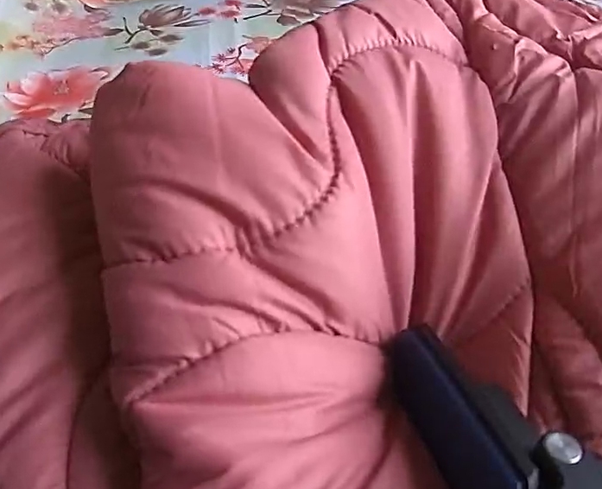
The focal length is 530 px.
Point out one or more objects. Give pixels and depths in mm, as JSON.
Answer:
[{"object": "pink quilted coat", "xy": [343, 317], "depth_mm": 106}]

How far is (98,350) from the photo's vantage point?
0.10 m

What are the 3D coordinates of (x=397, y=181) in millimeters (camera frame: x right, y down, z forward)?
(22, -13, 118)

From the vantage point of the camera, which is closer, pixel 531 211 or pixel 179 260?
pixel 179 260

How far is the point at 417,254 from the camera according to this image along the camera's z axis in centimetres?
12.6

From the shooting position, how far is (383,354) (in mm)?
112

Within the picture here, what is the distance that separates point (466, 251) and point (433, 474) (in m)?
0.05

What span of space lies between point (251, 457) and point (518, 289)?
0.254 feet

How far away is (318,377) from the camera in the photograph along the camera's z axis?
0.318ft

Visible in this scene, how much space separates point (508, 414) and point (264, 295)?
0.05 meters

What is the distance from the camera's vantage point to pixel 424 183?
125mm

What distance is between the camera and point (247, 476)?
83 mm

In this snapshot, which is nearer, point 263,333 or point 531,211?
point 263,333

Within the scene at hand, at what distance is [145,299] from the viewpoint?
0.10 metres

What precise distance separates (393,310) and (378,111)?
4.4cm

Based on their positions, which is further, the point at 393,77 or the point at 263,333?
the point at 393,77

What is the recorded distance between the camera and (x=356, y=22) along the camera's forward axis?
0.426 ft

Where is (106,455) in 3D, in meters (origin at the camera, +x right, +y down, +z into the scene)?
(-0.034, 0.040, 0.089)
